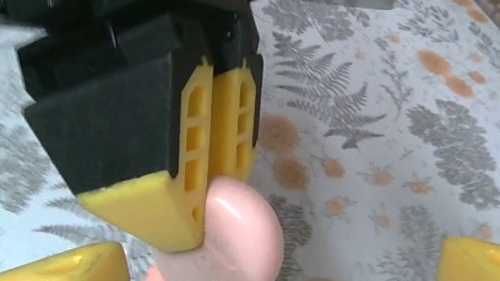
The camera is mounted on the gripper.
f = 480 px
**Question:** In 3D, how far are the fingertips from the pale pink round disc at column 223, row 276?
**Answer:** approx. 3.1 in

